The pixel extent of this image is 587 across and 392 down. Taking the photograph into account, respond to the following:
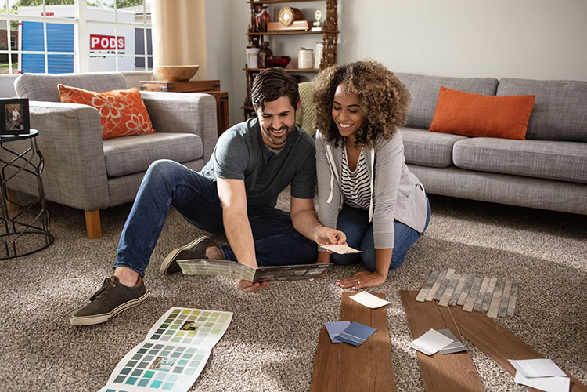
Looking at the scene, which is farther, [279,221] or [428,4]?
[428,4]

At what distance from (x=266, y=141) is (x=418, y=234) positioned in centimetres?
79

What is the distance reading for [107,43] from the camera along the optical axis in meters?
4.11

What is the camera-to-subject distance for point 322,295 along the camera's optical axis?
188 cm

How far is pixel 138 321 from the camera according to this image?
5.50 ft

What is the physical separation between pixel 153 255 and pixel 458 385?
144 centimetres

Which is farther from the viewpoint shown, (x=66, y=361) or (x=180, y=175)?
(x=180, y=175)

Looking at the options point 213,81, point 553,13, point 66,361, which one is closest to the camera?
point 66,361

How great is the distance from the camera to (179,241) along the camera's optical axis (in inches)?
96.7

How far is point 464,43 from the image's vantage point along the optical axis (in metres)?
3.81

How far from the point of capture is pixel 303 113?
11.8 ft

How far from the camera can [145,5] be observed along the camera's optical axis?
4.34 meters

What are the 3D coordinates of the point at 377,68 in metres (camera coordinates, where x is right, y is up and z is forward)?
(0.30, 0.46, 1.82)

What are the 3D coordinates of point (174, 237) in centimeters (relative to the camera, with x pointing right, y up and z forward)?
(-59, -21, 250)

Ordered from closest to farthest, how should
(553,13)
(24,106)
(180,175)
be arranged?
(180,175)
(24,106)
(553,13)

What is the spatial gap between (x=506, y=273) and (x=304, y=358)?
1.10 metres

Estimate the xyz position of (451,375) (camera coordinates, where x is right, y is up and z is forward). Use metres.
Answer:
(0.43, -0.49, 1.38)

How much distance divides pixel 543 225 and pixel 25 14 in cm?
359

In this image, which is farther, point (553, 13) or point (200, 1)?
point (200, 1)

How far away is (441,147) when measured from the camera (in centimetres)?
292

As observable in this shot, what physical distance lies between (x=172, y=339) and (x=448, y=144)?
79.4 inches

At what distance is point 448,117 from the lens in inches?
128

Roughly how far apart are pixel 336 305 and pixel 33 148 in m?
1.61
